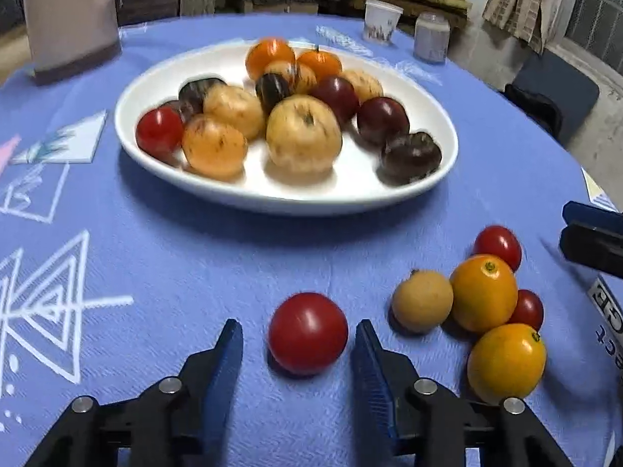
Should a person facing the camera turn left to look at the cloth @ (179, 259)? no
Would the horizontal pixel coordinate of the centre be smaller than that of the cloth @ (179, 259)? no
